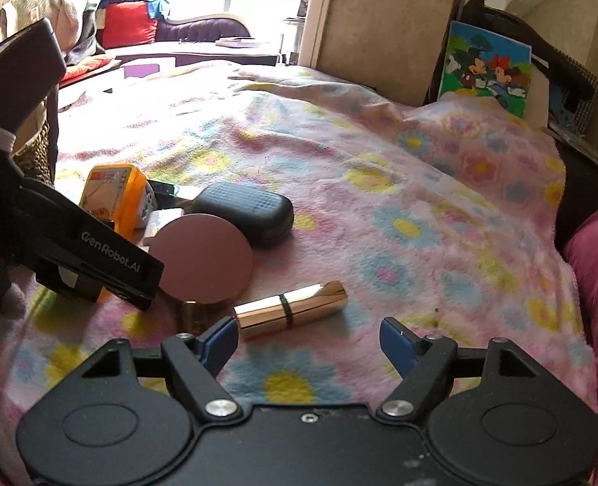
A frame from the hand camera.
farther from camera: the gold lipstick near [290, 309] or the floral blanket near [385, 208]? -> floral blanket
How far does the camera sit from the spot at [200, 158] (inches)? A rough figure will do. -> 13
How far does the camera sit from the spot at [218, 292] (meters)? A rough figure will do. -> 0.18
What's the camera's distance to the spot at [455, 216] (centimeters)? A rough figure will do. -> 30
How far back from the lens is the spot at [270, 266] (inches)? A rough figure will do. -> 9
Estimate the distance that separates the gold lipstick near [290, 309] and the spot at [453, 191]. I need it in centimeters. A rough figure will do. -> 30
